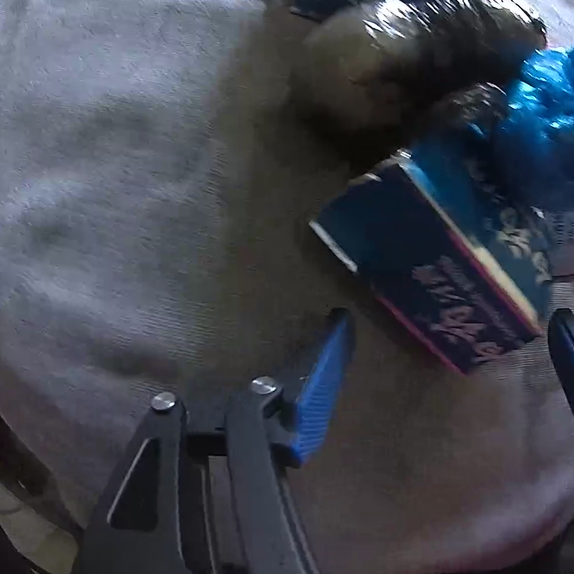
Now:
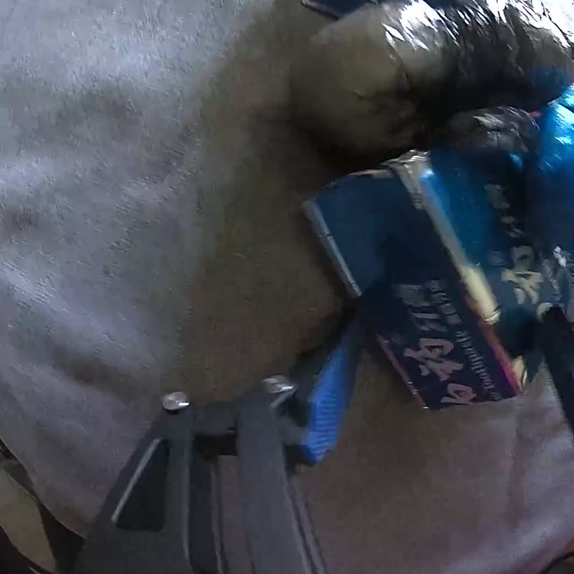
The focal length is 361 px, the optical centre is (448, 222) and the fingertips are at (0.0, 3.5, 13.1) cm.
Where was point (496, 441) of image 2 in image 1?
[507, 394]
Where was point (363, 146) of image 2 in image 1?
[360, 127]
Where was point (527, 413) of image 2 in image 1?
[532, 365]
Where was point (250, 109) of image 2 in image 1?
[256, 109]
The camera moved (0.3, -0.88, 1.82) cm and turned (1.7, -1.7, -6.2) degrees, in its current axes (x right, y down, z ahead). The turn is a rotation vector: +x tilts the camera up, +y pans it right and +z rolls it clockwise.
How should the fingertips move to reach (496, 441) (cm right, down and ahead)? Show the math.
In image 1: (507, 394)
Lens distortion: too large to triangulate
Estimated depth ≈ 15.1 cm
Right of the camera ≈ 2.3 cm
Down from the camera ≈ 10.6 cm
Offset = (right, down, depth) − fingertips = (2.3, 10.6, 15.1) − (0.0, 3.5, 13.1) = (2.3, 7.1, 2.0) cm
Would the fingertips close on that exact spot? no
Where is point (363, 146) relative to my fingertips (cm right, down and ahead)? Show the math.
In image 1: (360, 127)
Lens distortion: small
With the camera's turn undone = (360, 127) rotated by (-1.7, 1.7, 6.2) degrees = (382, 131)
Shift in x = 382 − 363 = 19 px
Pixels from centre = 382 − 448 = -66 px
Depth = (focal length × move right − pixels from centre × move ahead) ÷ shift = (361 × 0.3 − (-66) × 1.82) ÷ 19 = (108.3 − (-120.12)) ÷ 19 = 228.42 ÷ 19 = 12.0 cm
Right of the camera = (x − centre x) × depth ÷ focal length = (363 − 448) × 12.0 ÷ 361 = -2.8 cm
Down from the camera = (y − centre y) × depth ÷ focal length = (146 − 222) × 12.0 ÷ 361 = -2.5 cm
Offset = (right, down, depth) − fingertips = (-2.8, -2.5, 12.0) − (0.0, 3.5, 13.1) = (-2.8, -6.0, -1.1) cm
Would the fingertips close on that exact spot? no
